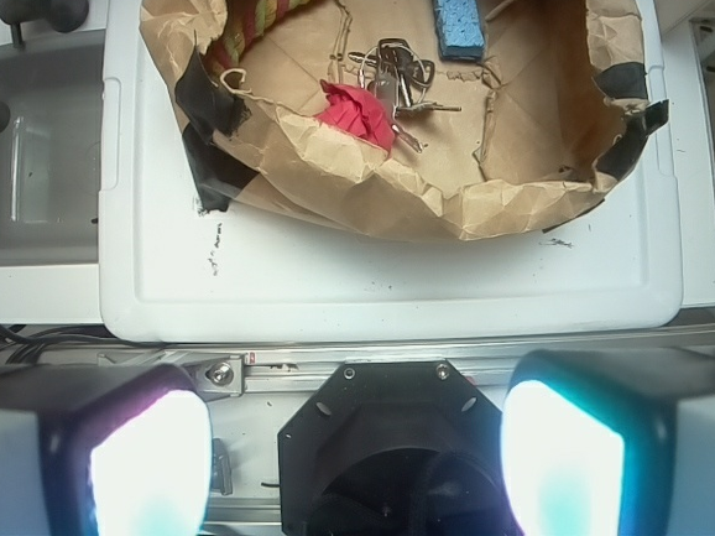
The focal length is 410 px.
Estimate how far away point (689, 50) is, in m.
0.286
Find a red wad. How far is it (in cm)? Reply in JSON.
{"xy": [360, 115], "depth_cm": 24.3}
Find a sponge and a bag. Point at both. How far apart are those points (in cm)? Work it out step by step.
Sponge: at (457, 6), depth ≈ 27.2 cm
Bag: at (375, 196), depth ≈ 19.5 cm
Difference in the image plane ≈ 15.3 cm
Depth difference = 27.2 − 19.5 = 7.7 cm
Total distance = √(difference in the image plane² + depth difference²) = √(15.3² + 7.7²) = 17.1 cm
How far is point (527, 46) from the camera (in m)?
0.288
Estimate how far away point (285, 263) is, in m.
0.285
